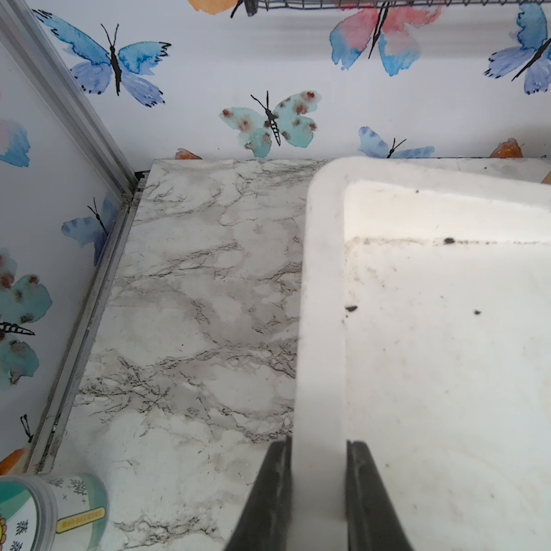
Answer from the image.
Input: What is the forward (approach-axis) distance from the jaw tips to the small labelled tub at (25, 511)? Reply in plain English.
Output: 7.1 cm along the approach axis.
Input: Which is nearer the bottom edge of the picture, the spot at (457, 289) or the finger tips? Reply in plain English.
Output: The finger tips are nearer the bottom of the picture than the spot at (457, 289).
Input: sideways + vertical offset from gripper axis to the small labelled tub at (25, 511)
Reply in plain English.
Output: Go 21.7 cm left and 16.5 cm down.
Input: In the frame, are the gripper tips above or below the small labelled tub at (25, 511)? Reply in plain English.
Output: In the frame, the gripper tips are above the small labelled tub at (25, 511).
